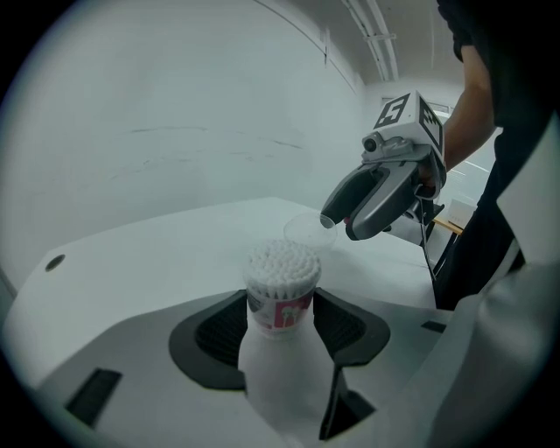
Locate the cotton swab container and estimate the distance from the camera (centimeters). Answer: (281, 294), 6.2 cm
